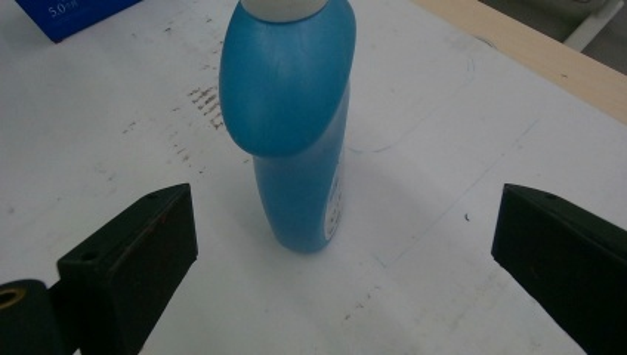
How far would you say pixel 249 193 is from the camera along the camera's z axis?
27.2cm

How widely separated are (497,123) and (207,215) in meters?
0.27

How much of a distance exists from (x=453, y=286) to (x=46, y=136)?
1.293 ft

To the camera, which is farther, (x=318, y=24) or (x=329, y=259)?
(x=329, y=259)

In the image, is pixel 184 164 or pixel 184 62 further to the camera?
pixel 184 62

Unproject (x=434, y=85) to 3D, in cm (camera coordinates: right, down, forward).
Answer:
(12.0, -9.1, 31.9)

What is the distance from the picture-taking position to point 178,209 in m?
0.08

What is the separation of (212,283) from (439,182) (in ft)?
0.65

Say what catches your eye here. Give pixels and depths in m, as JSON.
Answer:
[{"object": "bottle", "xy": [296, 139], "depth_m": 0.120}]

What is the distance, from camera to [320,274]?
237mm

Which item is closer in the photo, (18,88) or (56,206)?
(56,206)

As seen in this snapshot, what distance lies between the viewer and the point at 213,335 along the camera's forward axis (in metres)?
0.22

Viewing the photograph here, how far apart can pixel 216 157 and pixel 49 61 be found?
0.26 meters

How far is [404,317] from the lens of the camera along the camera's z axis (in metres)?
0.22

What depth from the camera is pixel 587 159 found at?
0.27m

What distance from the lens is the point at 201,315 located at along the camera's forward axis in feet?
0.74

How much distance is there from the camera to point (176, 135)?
30.7 centimetres

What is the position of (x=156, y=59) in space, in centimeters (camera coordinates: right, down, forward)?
(-17.8, -13.3, 36.2)
